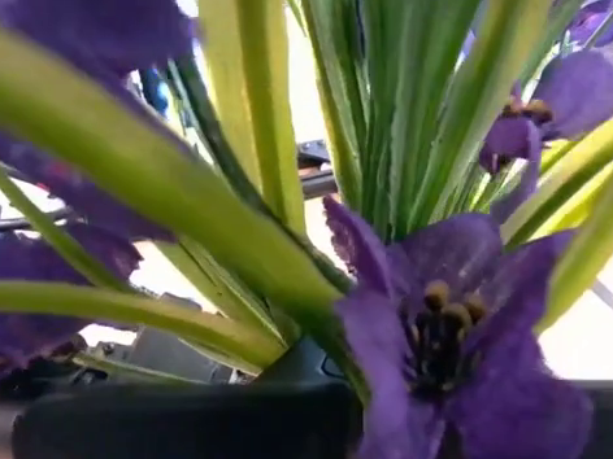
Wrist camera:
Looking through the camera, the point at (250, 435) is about 0.04 m away.
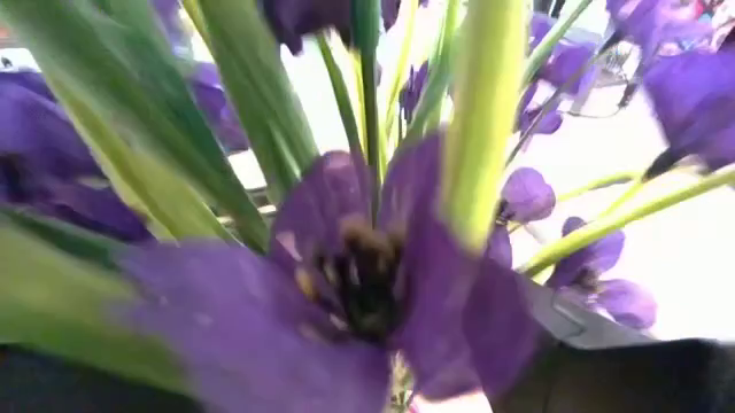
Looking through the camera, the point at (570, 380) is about 0.06 m away.
